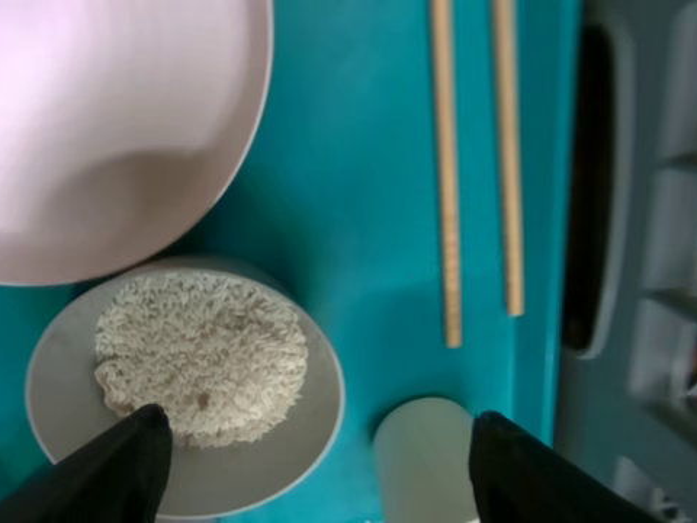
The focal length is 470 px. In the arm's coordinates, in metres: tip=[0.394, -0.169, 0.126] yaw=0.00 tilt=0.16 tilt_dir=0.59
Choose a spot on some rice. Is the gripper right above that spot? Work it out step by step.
Rice: at (199, 339)
Where the gripper would land: (283, 237)
Gap right in the picture: about -0.039 m
Gap up in the picture: about -0.045 m
Picture right, in the arm's axes = (cos(yaw), sin(yaw)) = (cos(0.00), sin(0.00)) = (1.000, 0.000)
Picture up, in the arm's axes = (-sin(yaw), cos(yaw)) = (0.000, 1.000)
Move = gap right * picture right + gap up * picture up = -0.039 * (1.000, 0.000) + (-0.045) * (0.000, 1.000) = (-0.039, -0.045) m
Target = tip + move = (0.394, -0.169) + (-0.039, -0.045) = (0.355, -0.214) m
Length of the move = sqrt((-0.039)^2 + (-0.045)^2) = 0.060 m
Lined up (within 0.02 m)? 0.060 >= 0.02, so no
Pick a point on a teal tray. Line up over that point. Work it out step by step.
Teal tray: at (323, 215)
Where the gripper would land: (283, 237)
Gap right in the picture: about 0.018 m
Gap up in the picture: about 0.010 m
Picture right, in the arm's axes = (cos(yaw), sin(yaw)) = (cos(0.00), sin(0.00)) = (1.000, 0.000)
Picture up, in the arm's axes = (-sin(yaw), cos(yaw)) = (0.000, 1.000)
Move = gap right * picture right + gap up * picture up = 0.018 * (1.000, 0.000) + 0.010 * (0.000, 1.000) = (0.018, 0.010) m
Target = tip + move = (0.394, -0.169) + (0.018, 0.010) = (0.412, -0.159) m
Length of the move = sqrt(0.018^2 + 0.010^2) = 0.021 m
Lined up before the move (within 0.02 m)? 0.021 >= 0.02, so no
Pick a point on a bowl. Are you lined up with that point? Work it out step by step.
Bowl: at (228, 478)
Where the gripper would land: (283, 237)
Gap right in the picture: about -0.029 m
Gap up in the picture: about -0.104 m
Picture right, in the arm's axes = (cos(yaw), sin(yaw)) = (cos(0.00), sin(0.00)) = (1.000, 0.000)
Picture up, in the arm's axes = (-sin(yaw), cos(yaw)) = (0.000, 1.000)
Move = gap right * picture right + gap up * picture up = -0.029 * (1.000, 0.000) + (-0.104) * (0.000, 1.000) = (-0.029, -0.104) m
Target = tip + move = (0.394, -0.169) + (-0.029, -0.104) = (0.365, -0.273) m
Length of the move = sqrt((-0.029)^2 + (-0.104)^2) = 0.108 m
Lined up (within 0.02 m)? 0.108 >= 0.02, so no
